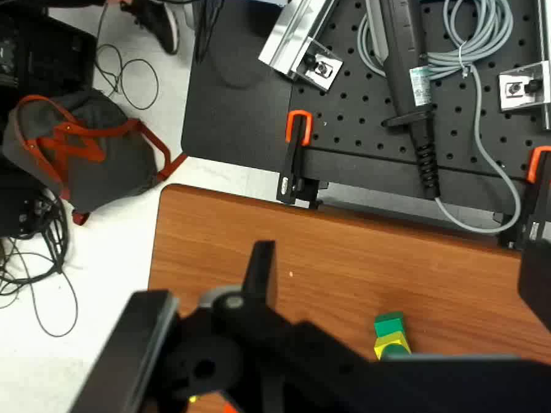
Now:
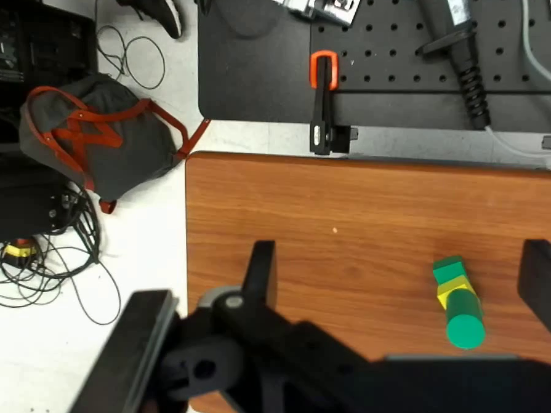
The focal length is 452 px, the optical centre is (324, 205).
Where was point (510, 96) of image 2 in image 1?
[459, 174]
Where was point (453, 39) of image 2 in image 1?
[414, 118]
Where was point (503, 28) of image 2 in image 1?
[459, 113]
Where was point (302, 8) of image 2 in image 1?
[285, 71]
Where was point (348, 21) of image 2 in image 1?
[325, 87]
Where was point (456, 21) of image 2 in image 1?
[417, 103]
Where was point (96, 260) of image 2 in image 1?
[60, 269]
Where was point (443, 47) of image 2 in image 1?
[405, 123]
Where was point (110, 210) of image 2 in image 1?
[82, 222]
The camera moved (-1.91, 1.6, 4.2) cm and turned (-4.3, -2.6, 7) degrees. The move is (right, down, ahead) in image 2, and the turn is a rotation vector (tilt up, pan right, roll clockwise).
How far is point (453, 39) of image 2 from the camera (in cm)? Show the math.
Match in image 1: (414, 118)
Lens distortion: small
Without the rotation = (414, 118) rotated by (4.3, 2.6, -7) degrees = (424, 69)
Disparity in y = 69 − 39 = 30 px
Pixels from centre = 69 − 205 = -136 px
Depth = (focal length × move down − pixels from centre × move ahead) / disparity = (452 × 1.6 − (-136) × 4.2) / 30 = (723.2 − (-571.2)) / 30 = 1294.4 / 30 = 43.1 cm
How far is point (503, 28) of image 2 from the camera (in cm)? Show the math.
Match in image 1: (459, 113)
Lens distortion: small
Without the rotation = (459, 113) rotated by (4.3, 2.6, -7) degrees = (470, 58)
Disparity in x = 470 − 503 = -33 px
Pixels from centre = 470 − 324 = 146 px
Depth = (focal length × move right − pixels from centre × move ahead) / disparity = (452 × (-1.91) − 146 × 4.2) / (-33) = (-863.32 − 613.2) / (-33) = -1476.52 / (-33) = 44.7 cm
